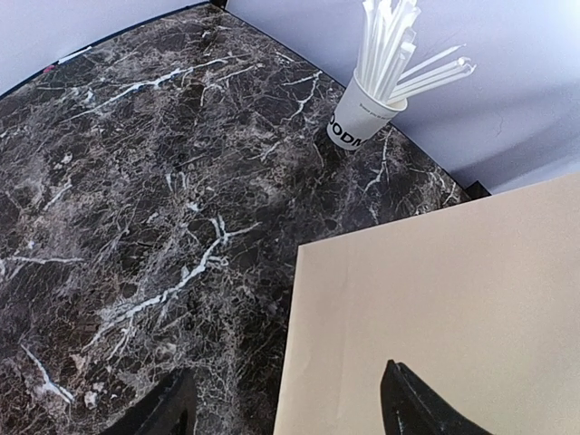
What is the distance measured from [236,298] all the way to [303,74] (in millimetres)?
415

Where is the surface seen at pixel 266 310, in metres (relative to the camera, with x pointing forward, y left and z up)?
(0.308, 0.016, -0.094)

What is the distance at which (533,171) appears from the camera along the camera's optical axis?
1.648 ft

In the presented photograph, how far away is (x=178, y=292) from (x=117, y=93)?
282 mm

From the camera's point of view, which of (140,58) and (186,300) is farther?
(140,58)

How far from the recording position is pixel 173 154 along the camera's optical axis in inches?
13.80

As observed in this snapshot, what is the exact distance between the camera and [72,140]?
30.7 centimetres

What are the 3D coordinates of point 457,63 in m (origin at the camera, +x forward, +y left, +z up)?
(0.334, -0.233, 0.206)

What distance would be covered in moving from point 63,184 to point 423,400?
36.1 centimetres

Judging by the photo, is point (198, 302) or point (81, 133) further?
point (81, 133)

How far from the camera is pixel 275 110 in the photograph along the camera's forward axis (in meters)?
0.450

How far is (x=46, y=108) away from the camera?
309 mm

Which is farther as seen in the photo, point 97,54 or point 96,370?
point 97,54

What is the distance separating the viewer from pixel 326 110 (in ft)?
1.627

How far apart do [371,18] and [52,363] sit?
465 millimetres

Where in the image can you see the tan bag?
(444, 299)

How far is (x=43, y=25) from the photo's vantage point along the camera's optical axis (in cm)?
29.6

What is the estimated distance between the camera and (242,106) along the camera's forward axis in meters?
0.429
